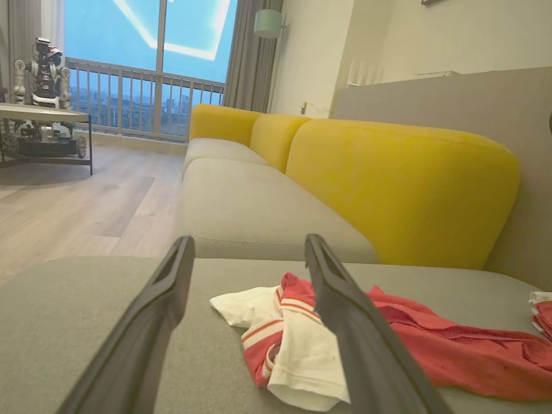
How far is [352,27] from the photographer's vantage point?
1898 mm

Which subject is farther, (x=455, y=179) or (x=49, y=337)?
(x=455, y=179)

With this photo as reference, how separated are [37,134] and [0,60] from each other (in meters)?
0.952

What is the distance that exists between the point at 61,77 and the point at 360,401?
3.220 meters

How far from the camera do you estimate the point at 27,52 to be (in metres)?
2.932

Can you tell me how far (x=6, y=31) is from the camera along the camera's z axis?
2.703m

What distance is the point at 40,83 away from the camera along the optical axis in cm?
218.7

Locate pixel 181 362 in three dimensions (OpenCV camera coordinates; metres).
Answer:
(-0.096, 0.160, 0.272)

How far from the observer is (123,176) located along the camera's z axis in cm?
224.7

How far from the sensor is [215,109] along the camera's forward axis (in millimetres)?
2882

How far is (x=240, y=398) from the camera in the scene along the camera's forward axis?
250 millimetres

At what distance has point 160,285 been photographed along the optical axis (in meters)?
0.076

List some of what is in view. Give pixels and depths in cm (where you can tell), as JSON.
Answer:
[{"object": "low table", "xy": [18, 108]}, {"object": "yellow backrest", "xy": [396, 183], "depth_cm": 85.7}]

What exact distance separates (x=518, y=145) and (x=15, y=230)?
1.901 m

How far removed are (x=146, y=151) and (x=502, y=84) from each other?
11.563ft

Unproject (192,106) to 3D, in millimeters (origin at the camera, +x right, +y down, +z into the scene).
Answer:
(-1138, -1387, 3820)

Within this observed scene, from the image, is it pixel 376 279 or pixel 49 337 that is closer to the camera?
pixel 49 337

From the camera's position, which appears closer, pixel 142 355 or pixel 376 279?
pixel 142 355
